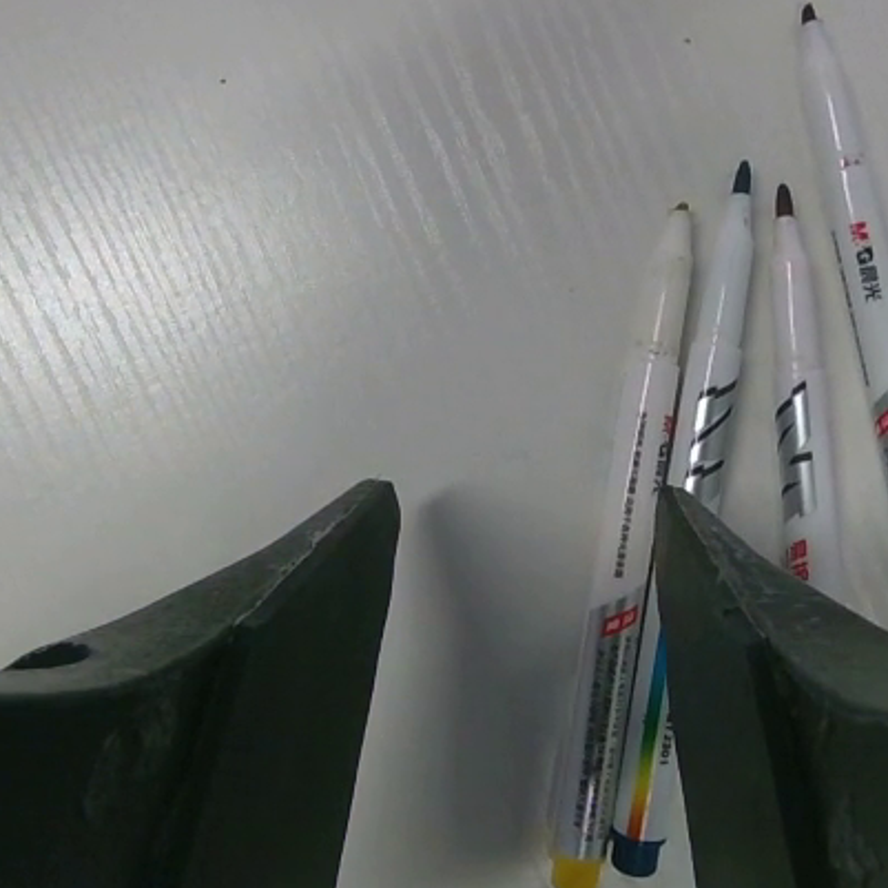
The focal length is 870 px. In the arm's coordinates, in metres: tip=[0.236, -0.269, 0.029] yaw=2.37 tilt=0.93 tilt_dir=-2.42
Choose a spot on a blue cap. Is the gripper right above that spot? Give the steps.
Blue cap: pixel (636, 858)
Going straight down, the gripper lands at: (558, 508)
Error right in the image: about 0.014 m
Error up in the image: about -0.065 m
Image right, in the arm's axes = (cos(yaw), sin(yaw)) = (cos(2.37), sin(2.37)) = (-0.717, 0.697)
Image up, in the arm's axes = (-sin(yaw), cos(yaw)) = (-0.697, -0.717)
Move = error right * image right + error up * image up = 0.014 * (-0.717, 0.697) + (-0.065) * (-0.697, -0.717) = (0.035, 0.056) m
New position = tip + move = (0.236, -0.269) + (0.035, 0.056) = (0.271, -0.213) m
Length of the move = sqrt(0.035^2 + 0.056^2) = 0.066 m
Lined up (within 0.02 m)? 0.066 >= 0.02, so no
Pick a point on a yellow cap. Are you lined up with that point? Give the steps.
Yellow cap: pixel (572, 875)
Going straight down, the gripper lands at: (558, 508)
Error right in the image: about 0.003 m
Error up in the image: about -0.067 m
Image right, in the arm's axes = (cos(yaw), sin(yaw)) = (cos(2.37), sin(2.37)) = (-0.717, 0.697)
Image up, in the arm's axes = (-sin(yaw), cos(yaw)) = (-0.697, -0.717)
Move = error right * image right + error up * image up = 0.003 * (-0.717, 0.697) + (-0.067) * (-0.697, -0.717) = (0.045, 0.050) m
New position = tip + move = (0.236, -0.269) + (0.045, 0.050) = (0.281, -0.219) m
Length of the move = sqrt(0.045^2 + 0.050^2) = 0.067 m
Lined up (within 0.02 m)? 0.067 >= 0.02, so no
